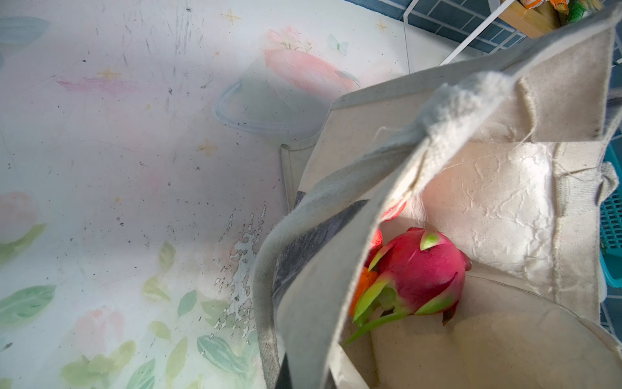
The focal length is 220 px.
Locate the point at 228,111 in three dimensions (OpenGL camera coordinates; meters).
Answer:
(-0.107, 0.125, -0.306)

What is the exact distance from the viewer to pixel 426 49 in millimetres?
540

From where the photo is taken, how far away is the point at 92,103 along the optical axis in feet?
0.812

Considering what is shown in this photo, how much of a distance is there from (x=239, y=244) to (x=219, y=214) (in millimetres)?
43

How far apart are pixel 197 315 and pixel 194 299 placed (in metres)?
0.017

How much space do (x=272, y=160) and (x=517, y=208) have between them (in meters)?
0.283

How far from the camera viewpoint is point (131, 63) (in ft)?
0.895

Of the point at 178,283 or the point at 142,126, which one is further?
the point at 142,126

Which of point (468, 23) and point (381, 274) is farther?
point (468, 23)

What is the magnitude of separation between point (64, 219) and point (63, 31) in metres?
0.211

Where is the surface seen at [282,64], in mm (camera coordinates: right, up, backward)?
(-36, 222, -361)

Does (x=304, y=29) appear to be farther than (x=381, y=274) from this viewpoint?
Yes

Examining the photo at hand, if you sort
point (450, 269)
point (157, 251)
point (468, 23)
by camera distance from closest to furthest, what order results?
point (450, 269) < point (157, 251) < point (468, 23)

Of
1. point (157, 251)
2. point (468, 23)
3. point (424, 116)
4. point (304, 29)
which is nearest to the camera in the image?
point (424, 116)

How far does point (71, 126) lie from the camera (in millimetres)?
235

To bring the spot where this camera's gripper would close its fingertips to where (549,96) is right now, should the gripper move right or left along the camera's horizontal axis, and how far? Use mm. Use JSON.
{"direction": "right", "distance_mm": 133}

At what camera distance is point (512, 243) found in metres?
0.222

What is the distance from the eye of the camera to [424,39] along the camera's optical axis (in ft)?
1.798

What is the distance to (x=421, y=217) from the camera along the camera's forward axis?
0.911 feet

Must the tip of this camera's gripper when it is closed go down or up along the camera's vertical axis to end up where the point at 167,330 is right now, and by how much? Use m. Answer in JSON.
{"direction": "down", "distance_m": 0.068}

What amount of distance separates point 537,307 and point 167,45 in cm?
50.8

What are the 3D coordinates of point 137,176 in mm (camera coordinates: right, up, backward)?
(-190, 33, -247)

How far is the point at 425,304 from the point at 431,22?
0.658 metres

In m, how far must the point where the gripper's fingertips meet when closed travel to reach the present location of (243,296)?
0.185

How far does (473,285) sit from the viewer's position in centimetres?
23.6

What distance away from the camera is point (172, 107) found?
279 mm

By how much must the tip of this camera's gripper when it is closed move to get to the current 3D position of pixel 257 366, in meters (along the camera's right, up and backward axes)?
(-0.052, -0.117, -0.153)
